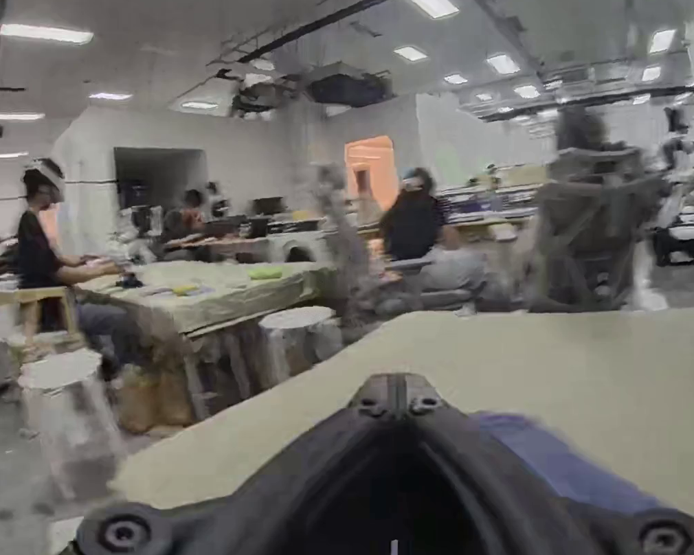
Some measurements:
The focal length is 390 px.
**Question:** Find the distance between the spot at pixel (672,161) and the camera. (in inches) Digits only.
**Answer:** 106.0

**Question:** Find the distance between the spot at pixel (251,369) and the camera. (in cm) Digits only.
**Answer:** 192.9

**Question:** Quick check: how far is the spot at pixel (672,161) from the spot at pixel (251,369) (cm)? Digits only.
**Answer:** 388.5

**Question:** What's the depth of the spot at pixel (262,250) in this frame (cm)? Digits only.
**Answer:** 323.1

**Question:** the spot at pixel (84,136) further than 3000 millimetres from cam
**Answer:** yes

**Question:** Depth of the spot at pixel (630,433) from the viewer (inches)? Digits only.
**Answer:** 20.2

